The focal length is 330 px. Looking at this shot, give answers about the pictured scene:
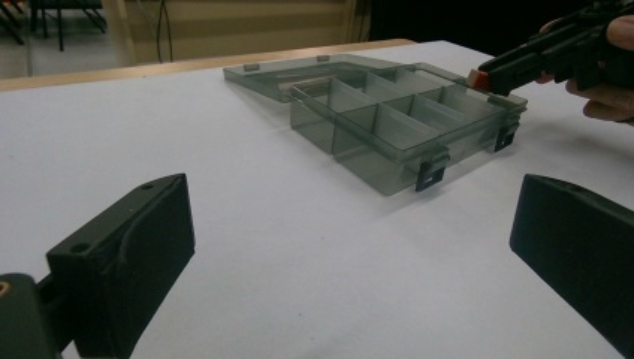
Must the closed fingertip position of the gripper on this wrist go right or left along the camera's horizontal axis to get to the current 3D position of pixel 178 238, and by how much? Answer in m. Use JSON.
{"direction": "left", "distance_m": 0.046}

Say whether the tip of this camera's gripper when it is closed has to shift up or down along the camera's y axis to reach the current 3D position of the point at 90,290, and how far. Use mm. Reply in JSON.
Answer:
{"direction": "down", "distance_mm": 18}

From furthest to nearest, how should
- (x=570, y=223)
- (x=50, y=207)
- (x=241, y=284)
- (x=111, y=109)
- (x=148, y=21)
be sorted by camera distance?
(x=148, y=21) → (x=111, y=109) → (x=50, y=207) → (x=241, y=284) → (x=570, y=223)

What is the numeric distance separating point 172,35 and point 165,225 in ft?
5.19

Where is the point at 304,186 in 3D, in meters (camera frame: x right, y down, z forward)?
(-0.009, 0.005, 0.240)

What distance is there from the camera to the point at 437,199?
24.3 cm

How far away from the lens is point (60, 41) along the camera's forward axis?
8.334 feet

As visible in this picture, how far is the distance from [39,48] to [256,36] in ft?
6.35

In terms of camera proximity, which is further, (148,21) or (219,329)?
(148,21)

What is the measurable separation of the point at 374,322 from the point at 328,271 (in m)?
0.04

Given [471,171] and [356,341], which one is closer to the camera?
[356,341]

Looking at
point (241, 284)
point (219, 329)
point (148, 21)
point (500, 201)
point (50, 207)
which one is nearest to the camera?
point (219, 329)

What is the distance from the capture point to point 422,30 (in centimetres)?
137.0

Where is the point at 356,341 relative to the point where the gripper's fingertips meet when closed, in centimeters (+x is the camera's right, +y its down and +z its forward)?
(0.9, 7.3, 3.8)

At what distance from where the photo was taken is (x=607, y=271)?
0.07 meters

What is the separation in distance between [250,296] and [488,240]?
0.16 metres

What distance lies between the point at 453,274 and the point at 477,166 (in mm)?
135

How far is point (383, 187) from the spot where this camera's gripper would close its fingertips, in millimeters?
129

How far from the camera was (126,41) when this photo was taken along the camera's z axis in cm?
135.1

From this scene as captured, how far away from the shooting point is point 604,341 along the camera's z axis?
16.2cm

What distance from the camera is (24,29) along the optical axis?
2.72m

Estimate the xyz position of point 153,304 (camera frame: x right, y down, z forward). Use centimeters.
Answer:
(-3.7, 2.8, 7.3)

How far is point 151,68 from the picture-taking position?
457 mm

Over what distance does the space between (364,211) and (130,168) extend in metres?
0.17

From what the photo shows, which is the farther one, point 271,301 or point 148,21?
point 148,21

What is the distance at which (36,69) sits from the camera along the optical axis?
207.0cm

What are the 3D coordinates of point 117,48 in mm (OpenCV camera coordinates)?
(-986, -648, 1590)
